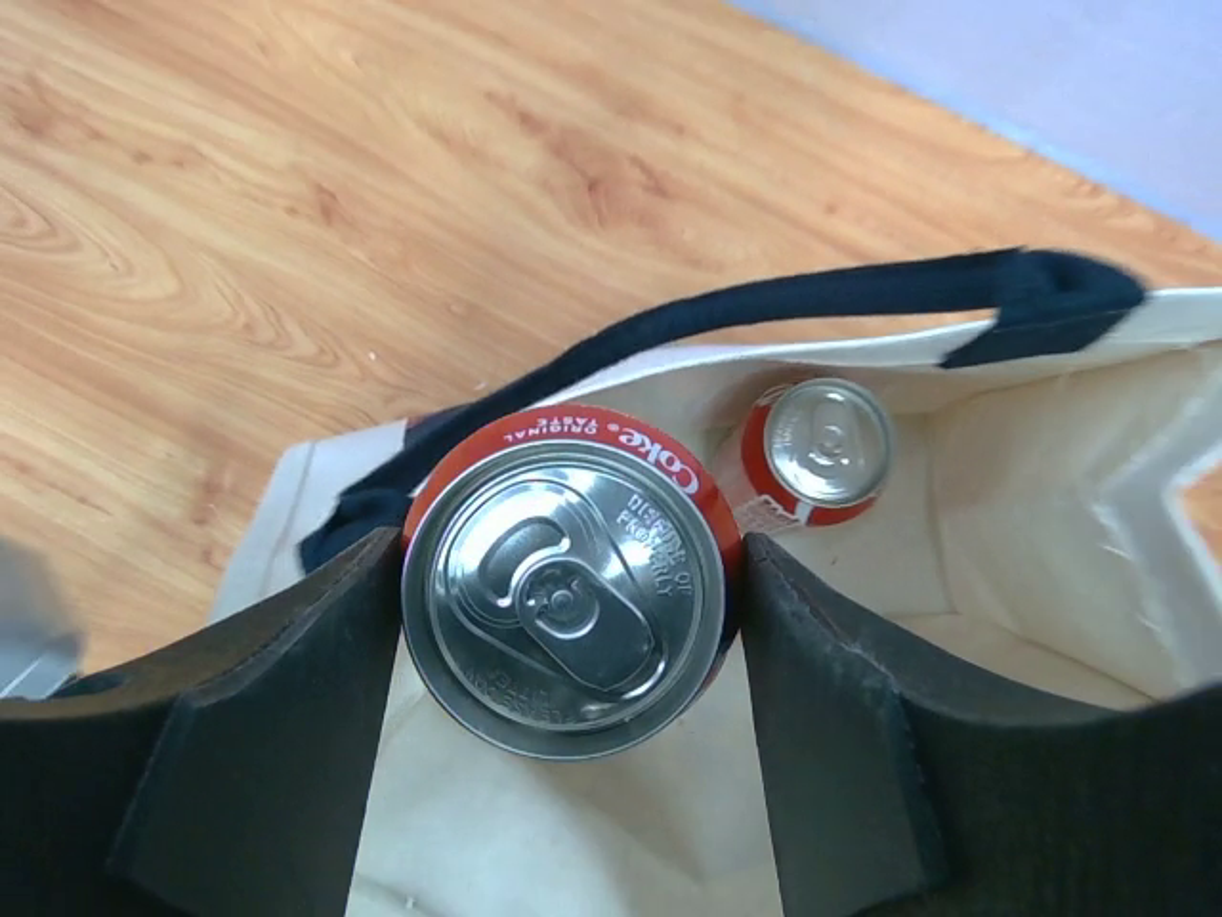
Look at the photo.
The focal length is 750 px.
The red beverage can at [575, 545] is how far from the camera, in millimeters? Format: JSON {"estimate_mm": 127}
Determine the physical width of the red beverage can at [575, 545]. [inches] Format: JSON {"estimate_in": 2}
